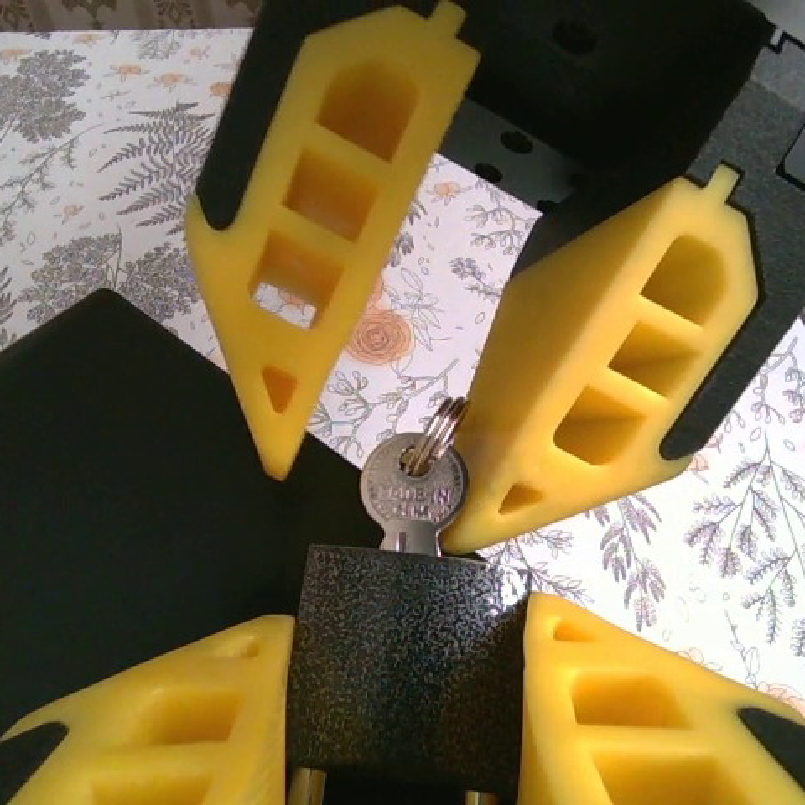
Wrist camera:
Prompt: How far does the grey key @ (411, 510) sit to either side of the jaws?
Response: It's 0.2 cm to the right.

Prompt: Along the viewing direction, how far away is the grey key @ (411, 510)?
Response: Depth: 9.7 cm.

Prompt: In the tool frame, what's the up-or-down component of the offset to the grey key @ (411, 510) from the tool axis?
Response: Shift 1.5 cm up to line up.

